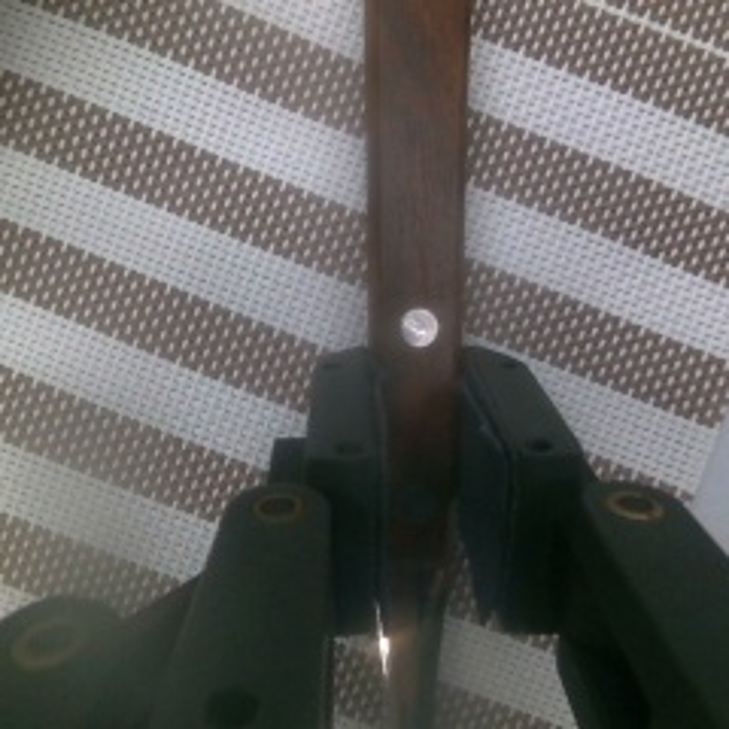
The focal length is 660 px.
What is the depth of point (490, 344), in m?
0.11
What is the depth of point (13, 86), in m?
0.10
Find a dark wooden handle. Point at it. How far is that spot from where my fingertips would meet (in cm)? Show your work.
Where the fingertips would meet: pixel (406, 402), depth ~ 11.2 cm
Dark wooden handle: pixel (414, 34), depth ~ 8.3 cm
Forward = object depth - fingertip depth = 8.3 - 11.2 = -2.9 cm
Right of the fingertips ~ -0.1 cm
Down from the fingertips ~ -4.8 cm
Distance = sqrt(forward**2 + right**2 + down**2) = sqrt((-2.9)**2 + (-0.1)**2 + (-4.8)**2) = 5.6 cm
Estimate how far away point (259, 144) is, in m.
0.11
